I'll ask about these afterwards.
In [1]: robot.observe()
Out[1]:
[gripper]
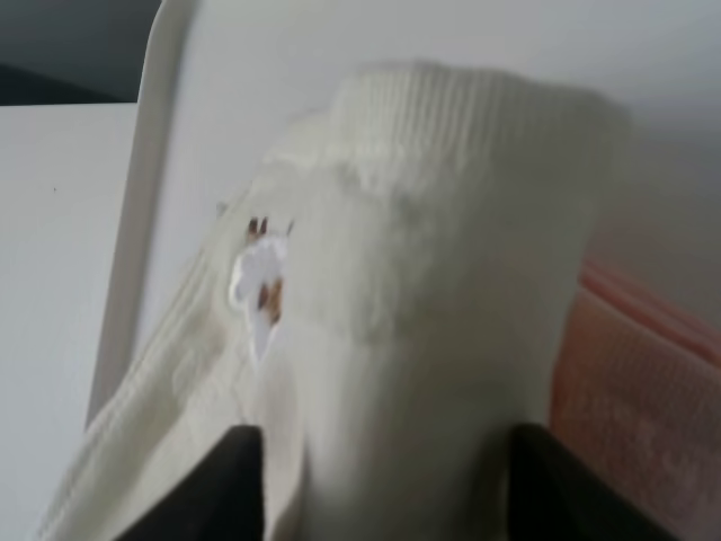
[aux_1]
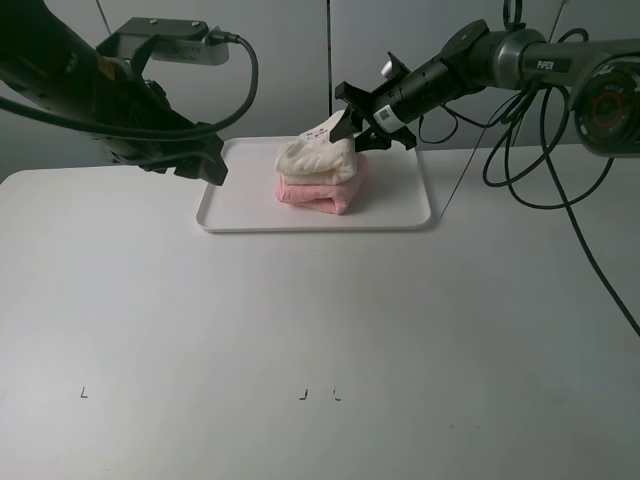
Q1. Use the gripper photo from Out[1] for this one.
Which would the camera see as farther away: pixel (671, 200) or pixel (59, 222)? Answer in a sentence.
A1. The more distant is pixel (59, 222).

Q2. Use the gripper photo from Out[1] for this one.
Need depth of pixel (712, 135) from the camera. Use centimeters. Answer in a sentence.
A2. I'd estimate 16.6 centimetres.

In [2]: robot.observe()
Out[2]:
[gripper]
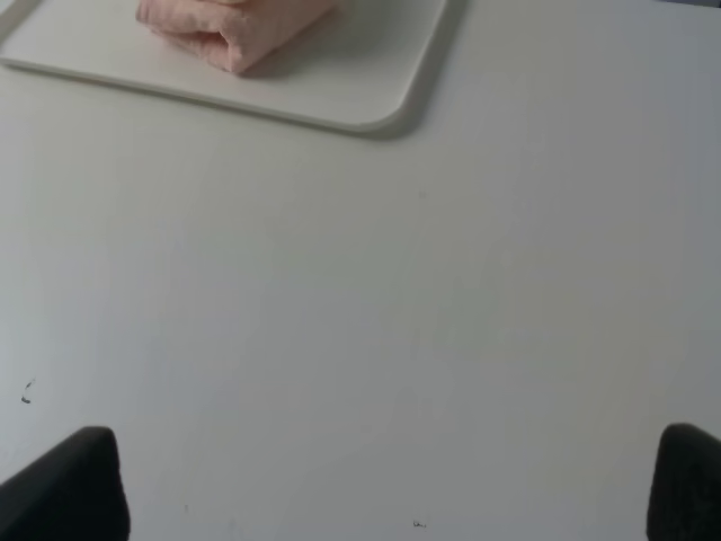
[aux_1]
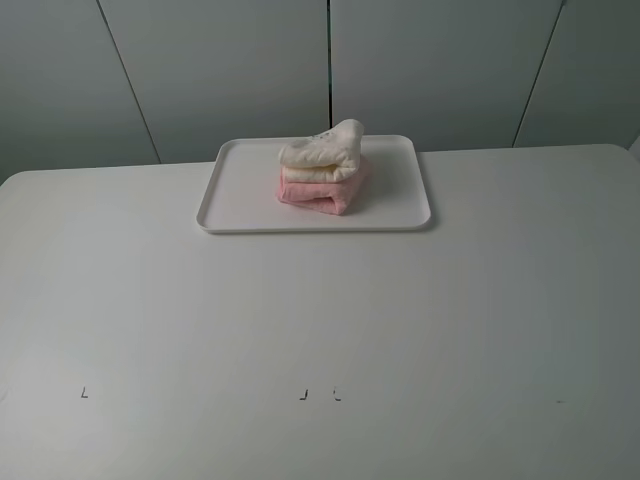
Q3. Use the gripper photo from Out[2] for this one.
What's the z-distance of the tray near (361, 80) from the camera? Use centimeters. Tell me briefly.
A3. Estimated at 54.4 centimetres.

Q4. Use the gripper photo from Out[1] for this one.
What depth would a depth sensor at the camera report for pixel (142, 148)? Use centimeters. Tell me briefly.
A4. About 32.5 centimetres from the camera.

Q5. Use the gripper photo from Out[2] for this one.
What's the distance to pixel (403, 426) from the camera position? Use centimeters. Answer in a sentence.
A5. The depth is 36.9 centimetres.

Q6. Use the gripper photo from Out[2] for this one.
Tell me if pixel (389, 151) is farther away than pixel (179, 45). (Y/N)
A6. N

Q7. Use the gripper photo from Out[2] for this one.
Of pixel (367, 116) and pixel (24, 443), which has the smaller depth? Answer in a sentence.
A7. Pixel (24, 443) is closer to the camera.

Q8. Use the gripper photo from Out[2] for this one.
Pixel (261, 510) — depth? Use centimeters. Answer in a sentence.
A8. Its depth is about 34.8 centimetres.

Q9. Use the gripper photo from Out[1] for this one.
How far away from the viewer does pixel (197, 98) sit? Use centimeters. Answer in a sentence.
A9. It's about 31.6 centimetres away.

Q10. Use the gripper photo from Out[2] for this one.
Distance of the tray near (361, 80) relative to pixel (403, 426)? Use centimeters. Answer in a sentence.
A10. My estimate is 29.7 centimetres.

